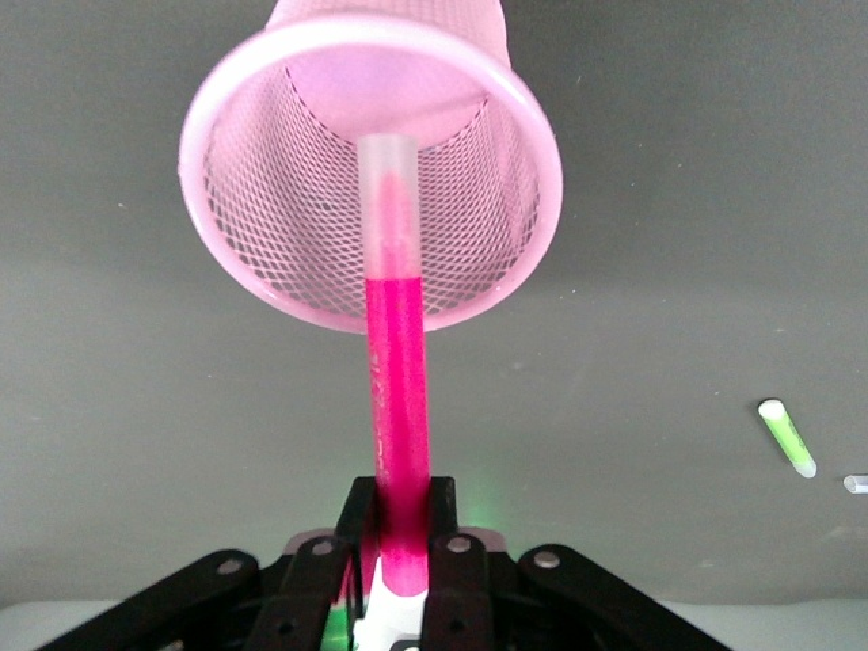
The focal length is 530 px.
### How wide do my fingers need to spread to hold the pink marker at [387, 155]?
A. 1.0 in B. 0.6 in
B

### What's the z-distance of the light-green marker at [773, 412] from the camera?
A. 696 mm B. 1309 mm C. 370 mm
C

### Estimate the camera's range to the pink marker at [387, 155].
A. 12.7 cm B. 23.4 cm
A

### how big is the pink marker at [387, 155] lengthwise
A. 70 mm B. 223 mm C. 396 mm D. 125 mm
D

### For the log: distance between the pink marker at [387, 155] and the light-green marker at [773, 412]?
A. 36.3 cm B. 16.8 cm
A

